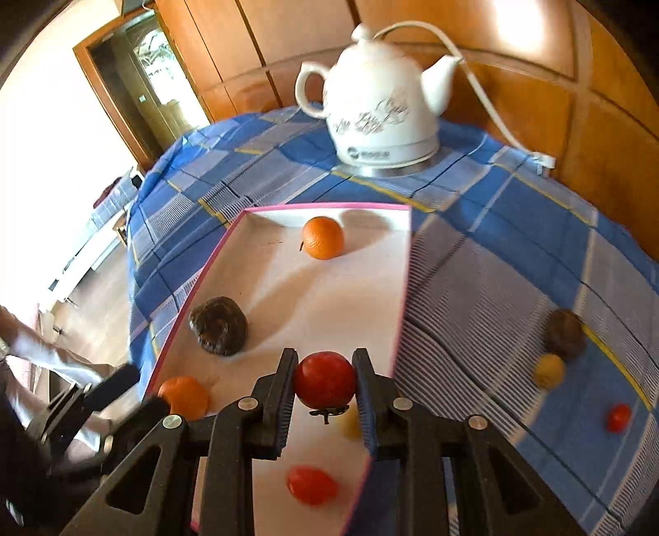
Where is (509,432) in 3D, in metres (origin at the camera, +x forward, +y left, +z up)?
(0.117, -0.127, -0.099)

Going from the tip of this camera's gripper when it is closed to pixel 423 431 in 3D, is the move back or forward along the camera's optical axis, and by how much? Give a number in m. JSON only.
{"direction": "back", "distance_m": 0.066}

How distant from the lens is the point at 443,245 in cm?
20.7

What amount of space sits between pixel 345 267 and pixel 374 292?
0.038m

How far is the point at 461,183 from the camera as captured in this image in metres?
0.250

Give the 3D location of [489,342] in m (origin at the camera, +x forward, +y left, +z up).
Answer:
(0.156, -0.122, -0.040)

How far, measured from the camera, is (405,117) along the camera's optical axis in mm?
222

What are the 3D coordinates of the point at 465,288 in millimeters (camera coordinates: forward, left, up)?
(182, -114, -1)

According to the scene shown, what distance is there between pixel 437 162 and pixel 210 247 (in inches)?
12.50

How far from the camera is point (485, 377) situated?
144mm

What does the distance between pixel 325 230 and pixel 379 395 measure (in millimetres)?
154

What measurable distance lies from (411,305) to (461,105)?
363 millimetres

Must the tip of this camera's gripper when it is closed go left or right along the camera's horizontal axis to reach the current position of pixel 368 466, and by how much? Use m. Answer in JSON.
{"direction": "right", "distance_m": 0.023}

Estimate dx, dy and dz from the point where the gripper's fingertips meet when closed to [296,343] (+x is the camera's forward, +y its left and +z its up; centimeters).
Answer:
(6.5, 2.3, -0.7)

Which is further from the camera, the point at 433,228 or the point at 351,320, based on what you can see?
the point at 433,228

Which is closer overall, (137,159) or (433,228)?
(433,228)

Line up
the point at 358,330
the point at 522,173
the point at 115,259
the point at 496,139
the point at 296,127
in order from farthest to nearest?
the point at 115,259 > the point at 296,127 > the point at 496,139 > the point at 522,173 > the point at 358,330

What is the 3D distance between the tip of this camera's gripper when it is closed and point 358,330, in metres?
0.062

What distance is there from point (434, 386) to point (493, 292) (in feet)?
0.307

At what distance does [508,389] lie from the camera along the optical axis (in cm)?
13.4

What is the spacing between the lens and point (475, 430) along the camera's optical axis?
0.061m

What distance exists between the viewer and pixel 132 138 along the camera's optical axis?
156.0 centimetres

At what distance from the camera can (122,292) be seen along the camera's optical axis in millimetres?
1342

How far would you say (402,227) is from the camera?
219 millimetres

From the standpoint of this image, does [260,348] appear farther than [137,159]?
No

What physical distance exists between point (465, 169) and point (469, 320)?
0.702 feet

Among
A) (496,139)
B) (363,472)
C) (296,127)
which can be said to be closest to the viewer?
(363,472)
